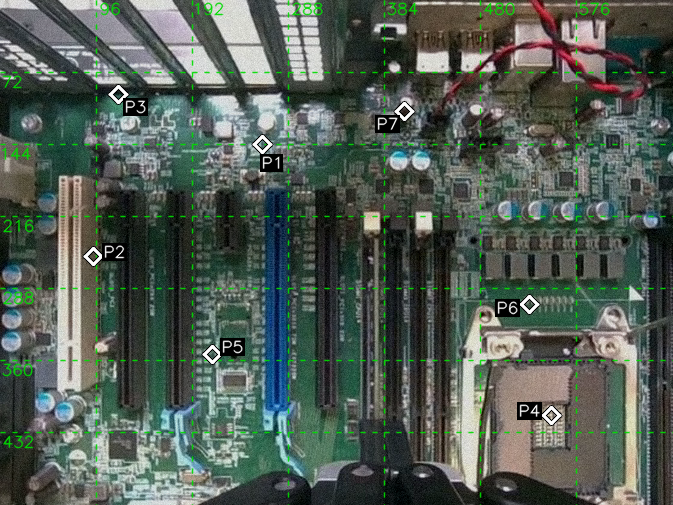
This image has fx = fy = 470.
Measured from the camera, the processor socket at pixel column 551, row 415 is 19.9 cm away.
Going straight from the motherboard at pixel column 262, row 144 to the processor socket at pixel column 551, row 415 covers 17.0 cm.
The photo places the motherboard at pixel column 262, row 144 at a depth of 20.4 cm.
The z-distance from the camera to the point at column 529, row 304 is 20.1 cm.
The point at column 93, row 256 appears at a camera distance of 19.7 cm.
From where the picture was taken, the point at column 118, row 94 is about 20.5 cm away.
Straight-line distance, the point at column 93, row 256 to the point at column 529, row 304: 18.5 cm.
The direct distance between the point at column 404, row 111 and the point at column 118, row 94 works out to 12.3 cm.
